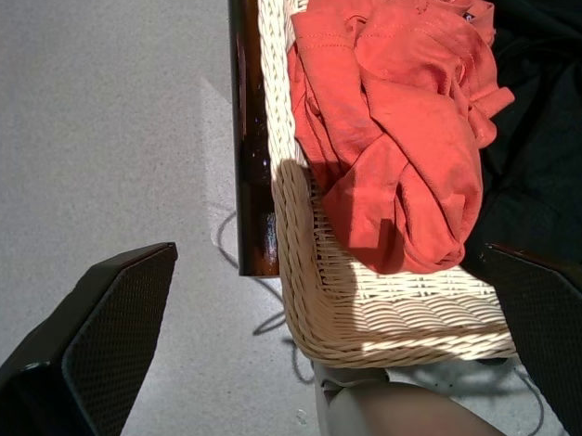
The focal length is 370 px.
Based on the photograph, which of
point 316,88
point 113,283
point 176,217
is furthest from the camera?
point 176,217

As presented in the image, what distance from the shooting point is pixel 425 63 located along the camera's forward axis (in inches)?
9.03

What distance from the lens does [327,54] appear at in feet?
0.748

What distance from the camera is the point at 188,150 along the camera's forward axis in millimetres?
626

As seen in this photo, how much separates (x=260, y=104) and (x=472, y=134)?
156 millimetres

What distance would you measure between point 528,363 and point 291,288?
15.7cm

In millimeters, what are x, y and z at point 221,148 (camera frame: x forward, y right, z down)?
(624, -119, -119)

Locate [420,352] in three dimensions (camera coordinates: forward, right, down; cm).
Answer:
(24.1, 8.6, 9.0)

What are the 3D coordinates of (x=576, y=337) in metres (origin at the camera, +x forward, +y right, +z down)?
(0.073, 0.058, 0.024)

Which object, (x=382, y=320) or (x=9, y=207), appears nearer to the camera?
(x=382, y=320)

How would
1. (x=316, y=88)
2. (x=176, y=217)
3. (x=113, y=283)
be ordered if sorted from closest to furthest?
1. (x=113, y=283)
2. (x=316, y=88)
3. (x=176, y=217)

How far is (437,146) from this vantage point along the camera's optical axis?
8.65 inches

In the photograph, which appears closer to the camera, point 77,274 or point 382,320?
point 382,320

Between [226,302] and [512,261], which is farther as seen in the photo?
[226,302]

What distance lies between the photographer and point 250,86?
29.1 centimetres

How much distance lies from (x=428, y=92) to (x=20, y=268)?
71.6 cm

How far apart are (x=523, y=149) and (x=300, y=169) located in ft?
0.519

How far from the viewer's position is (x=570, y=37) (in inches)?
9.56

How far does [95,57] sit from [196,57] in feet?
0.604

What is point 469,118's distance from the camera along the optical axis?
240mm

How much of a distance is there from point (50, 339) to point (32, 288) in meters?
0.709

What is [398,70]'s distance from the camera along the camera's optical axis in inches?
9.18

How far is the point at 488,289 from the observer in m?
0.277
